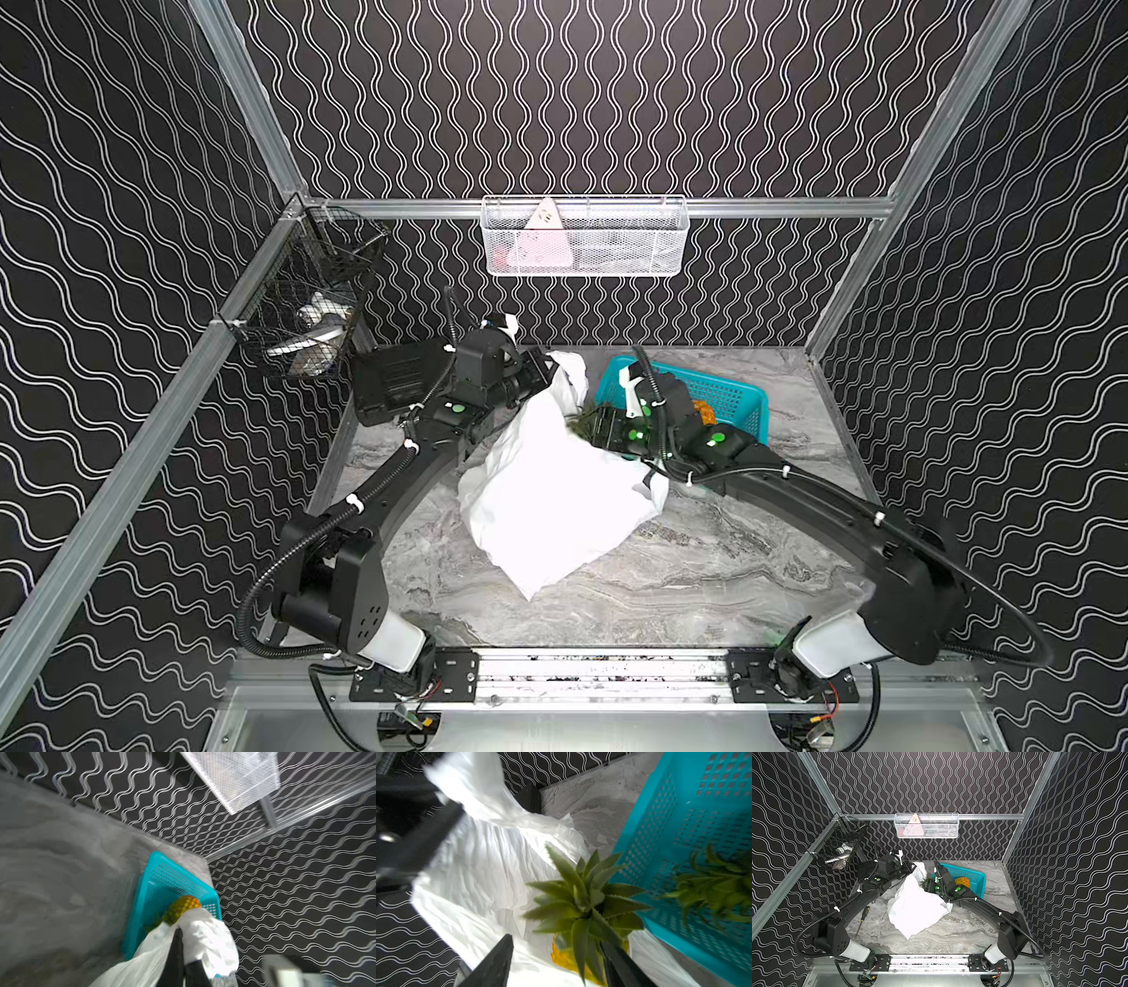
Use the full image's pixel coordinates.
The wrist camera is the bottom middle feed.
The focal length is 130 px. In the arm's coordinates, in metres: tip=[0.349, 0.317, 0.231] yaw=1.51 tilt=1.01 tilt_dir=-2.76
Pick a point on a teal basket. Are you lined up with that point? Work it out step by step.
Teal basket: at (701, 813)
Spot straight below the gripper: (620, 933)
Offset right in the picture ≈ 0.171 m
Offset up in the picture ≈ 0.191 m
Picture right, in the arm's axes = (cos(yaw), sin(yaw)) = (cos(1.51), sin(1.51)) = (0.061, 0.998)
Picture up, in the arm's axes = (-sin(yaw), cos(yaw)) = (-0.998, 0.061)
Move = offset right * picture right + offset up * picture up = 0.171 * (0.061, 0.998) + 0.191 * (-0.998, 0.061) = (-0.180, 0.182) m
Target = tip + move = (0.349, 0.317) + (-0.180, 0.182) = (0.169, 0.499) m
Length of the move = sqrt((-0.180)^2 + 0.182^2) = 0.256 m
Lined up (within 0.02 m)? 0.256 >= 0.02, so no
